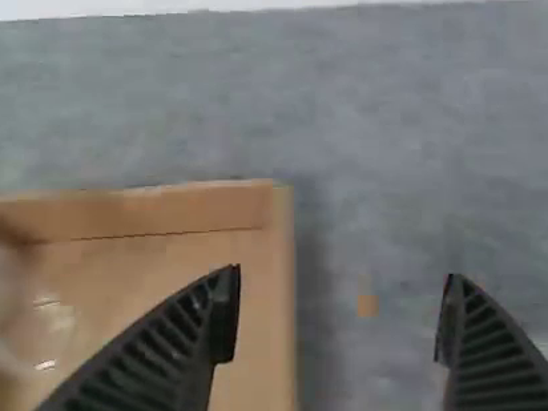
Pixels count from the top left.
Find the depth of the box near 136,289. In m, please. Digits only. Answer: 0.36
How far away from the viewer does the spot at 67,61 sit (m)? Digits only. Answer: 0.46
depth from camera for the spot at 216,359
In m, please. Digits only. Answer: 0.12
How far apart, point to point, are the box near 136,289 and the spot at 221,323 (m)? Digits only. Answer: 0.26
